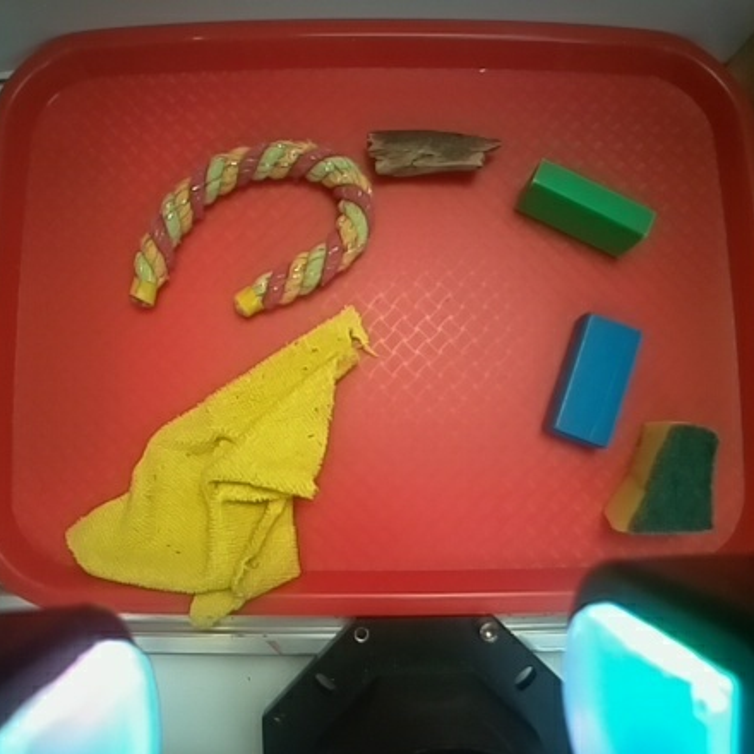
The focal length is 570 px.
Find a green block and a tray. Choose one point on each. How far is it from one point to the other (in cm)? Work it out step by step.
Green block: pixel (586, 206), depth ≈ 26.9 cm
Tray: pixel (441, 499), depth ≈ 28.1 cm
Difference in the image plane ≈ 15.9 cm
Depth difference = 28.1 - 26.9 = 1.2 cm
Total distance = sqrt(difference in the image plane^2 + depth difference^2) = sqrt(15.9^2 + 1.2^2) = 15.9 cm
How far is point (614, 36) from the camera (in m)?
0.287
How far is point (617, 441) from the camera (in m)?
0.283
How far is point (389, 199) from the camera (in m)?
0.292
